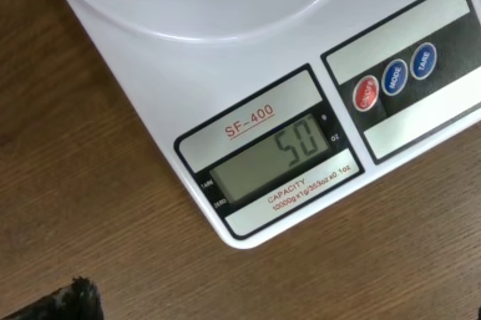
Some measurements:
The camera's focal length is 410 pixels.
quick one: in the image, would the display seen at (294, 145) go down or up to get to the scale seen at (303, 72)?
=> up
Would the robot find the display seen at (294, 145) too wide for its fingers, which open to 0.73 cm? (yes/no)
=> yes
